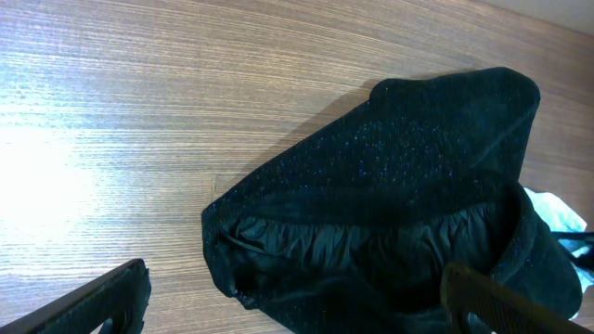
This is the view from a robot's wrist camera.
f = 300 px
How much distance separates the camera from the spot at pixel column 438, row 225? Round it.
Answer: about 32 cm
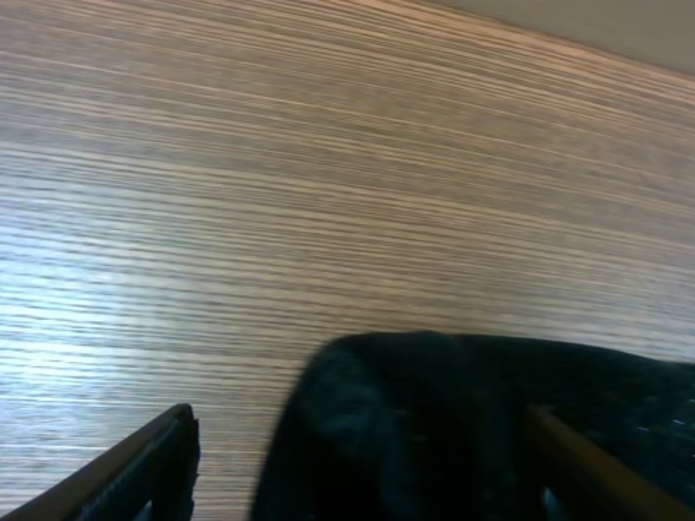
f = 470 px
How much distance separates the camera from the spot at pixel column 86, row 45? Round it.
Answer: about 19 cm
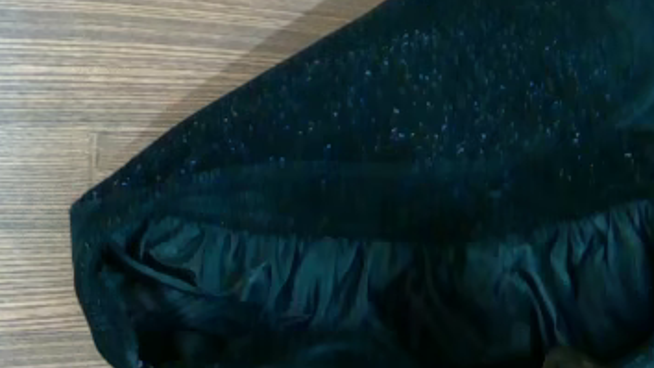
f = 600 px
How much distance separates the camera from the spot at pixel column 442, row 134? Round it.
Answer: about 33 cm
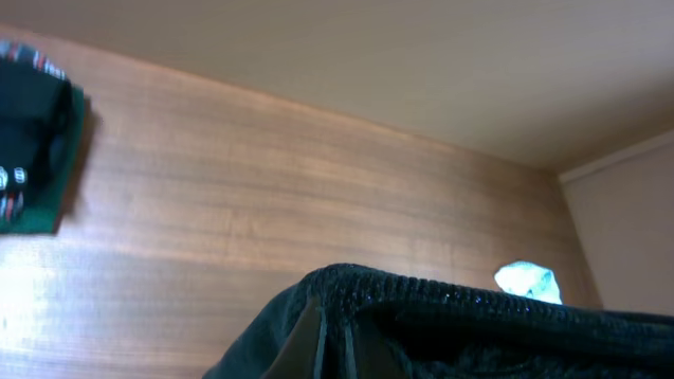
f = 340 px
How much distance separates the camera from the spot at pixel column 57, row 150? Round it.
Answer: about 50 cm
